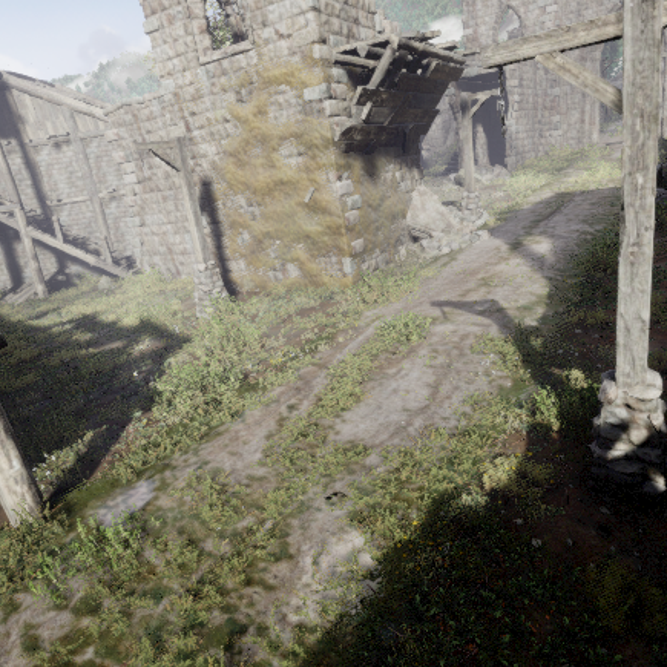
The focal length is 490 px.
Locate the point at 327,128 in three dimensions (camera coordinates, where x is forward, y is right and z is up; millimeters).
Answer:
(12949, -134, 5480)

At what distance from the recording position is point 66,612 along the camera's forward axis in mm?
5166

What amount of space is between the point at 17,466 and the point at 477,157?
105 ft

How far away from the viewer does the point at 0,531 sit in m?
6.84

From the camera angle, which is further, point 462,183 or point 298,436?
point 462,183

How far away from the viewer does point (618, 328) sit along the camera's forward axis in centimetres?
481

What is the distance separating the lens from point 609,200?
17773 millimetres

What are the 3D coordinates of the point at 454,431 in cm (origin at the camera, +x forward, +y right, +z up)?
(679, 171, -136)

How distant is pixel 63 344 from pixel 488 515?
1471cm

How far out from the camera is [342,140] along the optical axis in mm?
12979

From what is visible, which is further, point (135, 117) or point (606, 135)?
point (606, 135)

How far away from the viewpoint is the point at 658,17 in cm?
380

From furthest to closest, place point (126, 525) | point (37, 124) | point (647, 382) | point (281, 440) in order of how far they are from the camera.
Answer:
1. point (37, 124)
2. point (281, 440)
3. point (126, 525)
4. point (647, 382)

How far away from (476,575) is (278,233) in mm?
12097

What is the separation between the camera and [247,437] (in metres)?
7.64

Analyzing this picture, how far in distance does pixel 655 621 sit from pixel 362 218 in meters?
12.3

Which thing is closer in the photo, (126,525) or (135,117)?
(126,525)

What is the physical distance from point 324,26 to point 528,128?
21670mm

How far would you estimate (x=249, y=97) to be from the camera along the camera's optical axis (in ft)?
45.7

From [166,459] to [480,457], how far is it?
15.0ft

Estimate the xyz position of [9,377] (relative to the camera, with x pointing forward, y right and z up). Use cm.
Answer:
(1265, -794, -108)

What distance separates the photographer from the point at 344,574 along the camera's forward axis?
4.92 metres

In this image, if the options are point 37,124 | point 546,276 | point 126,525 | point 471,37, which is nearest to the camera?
point 126,525
